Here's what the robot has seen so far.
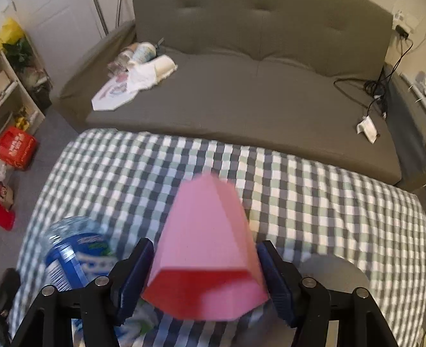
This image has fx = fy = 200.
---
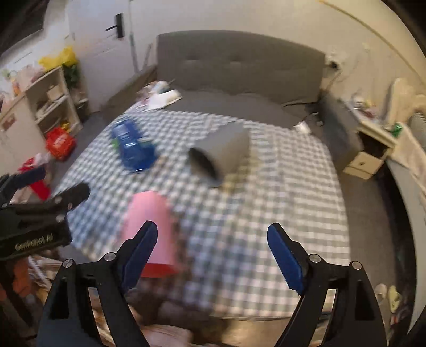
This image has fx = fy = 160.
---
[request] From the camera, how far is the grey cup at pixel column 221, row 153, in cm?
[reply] 21.9
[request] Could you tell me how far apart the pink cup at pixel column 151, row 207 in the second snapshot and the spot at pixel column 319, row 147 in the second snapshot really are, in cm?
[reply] 38.7
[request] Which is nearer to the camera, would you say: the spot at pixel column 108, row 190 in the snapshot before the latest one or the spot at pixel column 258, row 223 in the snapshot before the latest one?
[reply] spot at pixel column 258, row 223 in the snapshot before the latest one
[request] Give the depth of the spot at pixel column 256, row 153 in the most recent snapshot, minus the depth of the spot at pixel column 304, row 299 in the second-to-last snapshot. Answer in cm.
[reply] 24.7
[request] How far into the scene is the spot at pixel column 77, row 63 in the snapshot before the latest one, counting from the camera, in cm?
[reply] 57.4
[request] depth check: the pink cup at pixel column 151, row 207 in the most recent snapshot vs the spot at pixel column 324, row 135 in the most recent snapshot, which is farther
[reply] spot at pixel column 324, row 135 in the most recent snapshot
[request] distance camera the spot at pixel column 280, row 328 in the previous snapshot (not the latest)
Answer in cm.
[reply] 8.9
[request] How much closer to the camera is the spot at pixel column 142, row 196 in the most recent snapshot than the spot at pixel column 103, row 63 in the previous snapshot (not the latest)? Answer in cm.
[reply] 45.5
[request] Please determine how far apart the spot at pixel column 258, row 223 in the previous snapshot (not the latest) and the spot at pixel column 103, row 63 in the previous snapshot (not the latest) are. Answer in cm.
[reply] 86.5
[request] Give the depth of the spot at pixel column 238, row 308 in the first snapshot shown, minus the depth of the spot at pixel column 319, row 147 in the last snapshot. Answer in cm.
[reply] -25.9
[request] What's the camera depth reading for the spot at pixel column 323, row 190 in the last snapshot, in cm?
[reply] 25.8
